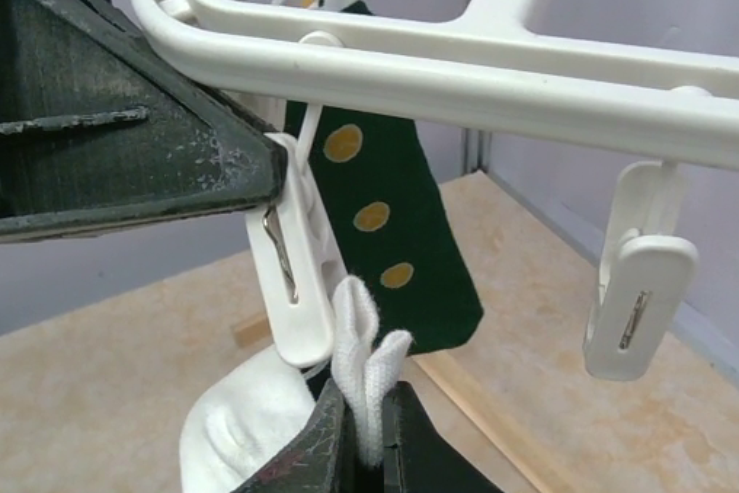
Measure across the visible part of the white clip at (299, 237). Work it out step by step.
True span ≈ 2.0 cm
Edges: (250, 244), (332, 233)
Span in pixels = √((332 - 250)² + (244 - 233)²) = 83 px
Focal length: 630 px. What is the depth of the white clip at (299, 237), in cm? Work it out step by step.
Distance = focal length · true span / span in pixels = 630 · 2.0 / 83 = 15.2 cm
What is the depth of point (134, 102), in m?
0.14
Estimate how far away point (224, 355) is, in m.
0.64
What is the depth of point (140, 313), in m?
0.69
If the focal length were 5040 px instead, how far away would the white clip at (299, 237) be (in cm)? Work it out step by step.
Distance = focal length · true span / span in pixels = 5040 · 2.0 / 83 = 121.4 cm
